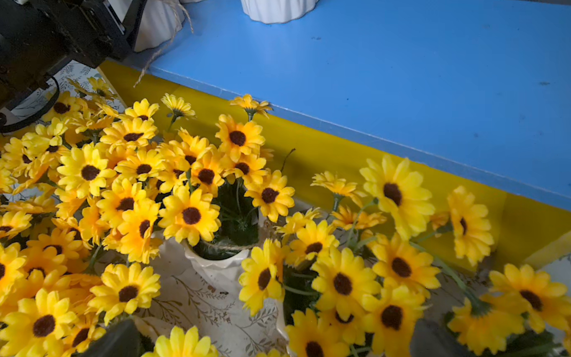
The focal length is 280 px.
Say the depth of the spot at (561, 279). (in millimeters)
274
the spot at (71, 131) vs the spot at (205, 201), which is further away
spot at (71, 131)
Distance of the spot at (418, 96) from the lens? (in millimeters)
223
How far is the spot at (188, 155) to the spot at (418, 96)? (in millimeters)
179
